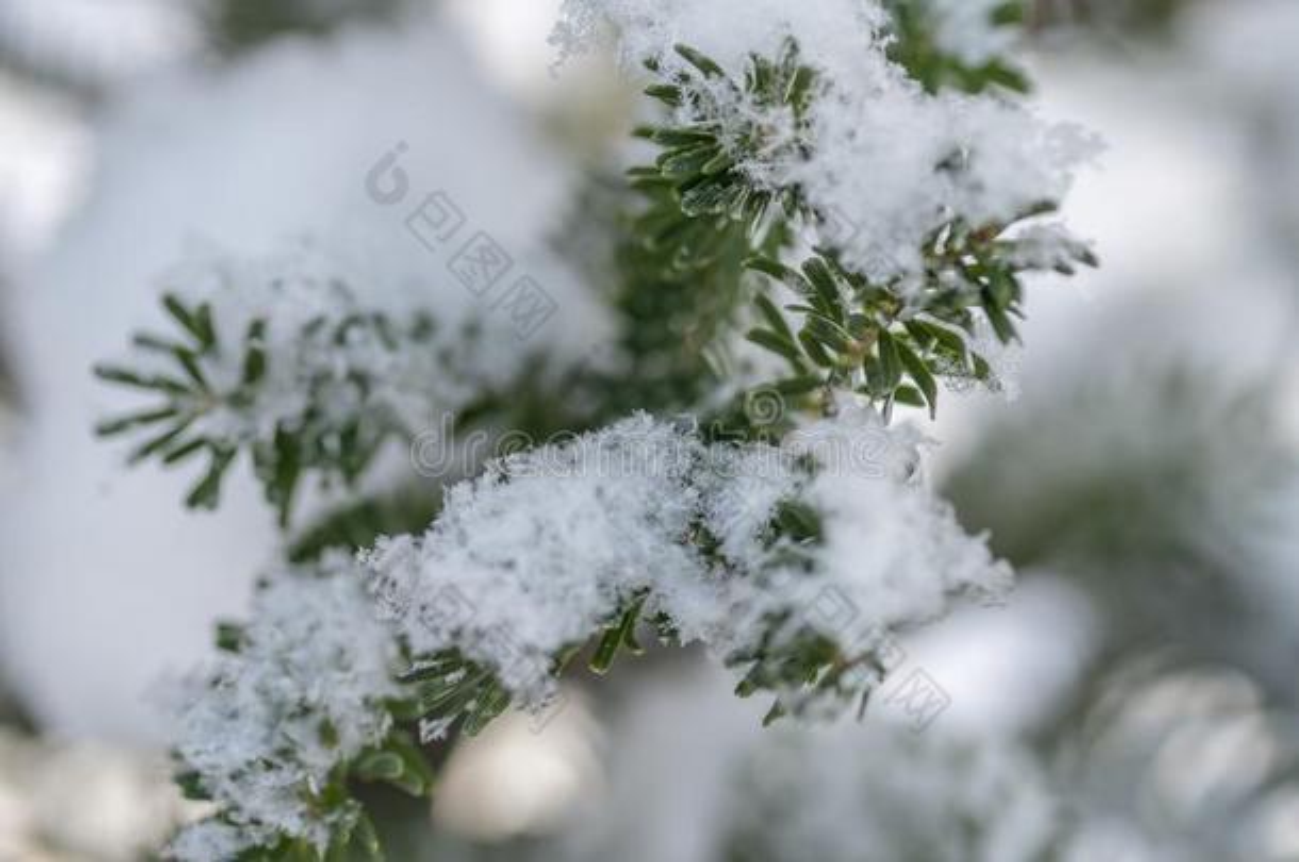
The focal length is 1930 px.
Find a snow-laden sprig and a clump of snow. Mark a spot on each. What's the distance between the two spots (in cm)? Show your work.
Snow-laden sprig: at (565, 594), depth ≈ 34.8 cm
Clump of snow: at (652, 543), depth ≈ 36.1 cm
Gap across the image ≈ 1.8 cm
Depth gap = 36.1 − 34.8 = 1.3 cm
Distance = √(gap across the image² + depth gap²) = √(1.8² + 1.3²) = 2.2 cm
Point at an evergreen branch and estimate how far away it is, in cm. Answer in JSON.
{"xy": [284, 384], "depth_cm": 45.0}
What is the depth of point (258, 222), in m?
0.57
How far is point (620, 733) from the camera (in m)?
0.64
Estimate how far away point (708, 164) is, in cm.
36.2
